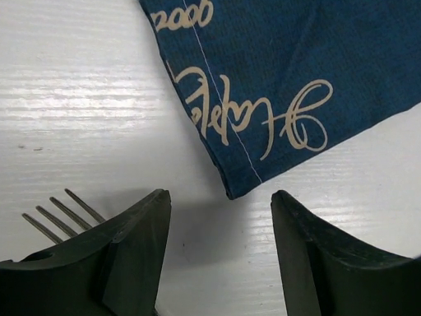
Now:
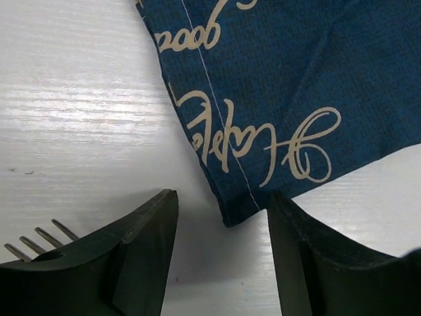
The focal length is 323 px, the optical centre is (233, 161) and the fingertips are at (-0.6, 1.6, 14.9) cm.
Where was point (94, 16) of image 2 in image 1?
out of view
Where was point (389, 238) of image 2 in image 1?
[381, 198]
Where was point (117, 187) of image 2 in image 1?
[122, 159]
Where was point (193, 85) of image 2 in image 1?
[190, 61]
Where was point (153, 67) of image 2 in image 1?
[151, 43]
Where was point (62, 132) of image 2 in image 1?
[66, 109]
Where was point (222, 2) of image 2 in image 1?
out of view
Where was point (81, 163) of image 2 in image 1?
[87, 138]
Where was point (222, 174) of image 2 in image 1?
[222, 147]
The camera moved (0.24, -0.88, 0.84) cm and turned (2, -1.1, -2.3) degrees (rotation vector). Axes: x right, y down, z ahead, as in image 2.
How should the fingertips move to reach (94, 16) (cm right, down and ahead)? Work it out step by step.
Match in image 1: out of view, so can't triangulate
Depth ≈ 14.0 cm
Right of the camera = (x − centre x) × depth ÷ focal length = (94 − 233) × 14.0 ÷ 323 = -6.0 cm
Down from the camera = (y − centre y) × depth ÷ focal length = (16 − 161) × 14.0 ÷ 323 = -6.3 cm
Offset = (right, down, depth) − fingertips = (-6.0, -6.3, 14.0) − (-0.6, 1.6, 14.9) = (-5.4, -7.9, -0.9) cm
Is that point where the fingertips would close? no
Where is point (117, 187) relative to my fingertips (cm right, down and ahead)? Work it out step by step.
Match in image 1: (122, 159)
Lens distortion: small
Without the rotation = (122, 159) rotated by (-2, 1.1, 2.3) degrees = (129, 166)
Parallax in y = 166 − 187 = -21 px
Pixels from centre = 166 − 161 = 5 px
Depth = (focal length × move down − pixels from centre × move ahead) ÷ parallax = (323 × (-0.88) − 5 × 0.84) ÷ (-21) = (-284.24 − 4.2) ÷ (-21) = -288.44 ÷ (-21) = 13.7 cm
Right of the camera = (x − centre x) × depth ÷ focal length = (117 − 233) × 13.7 ÷ 323 = -4.9 cm
Down from the camera = (y − centre y) × depth ÷ focal length = (187 − 161) × 13.7 ÷ 323 = 1.1 cm
Offset = (right, down, depth) − fingertips = (-4.9, 1.1, 13.7) − (-0.6, 1.6, 14.9) = (-4.3, -0.5, -1.2) cm
Is that point where the fingertips would close? maybe
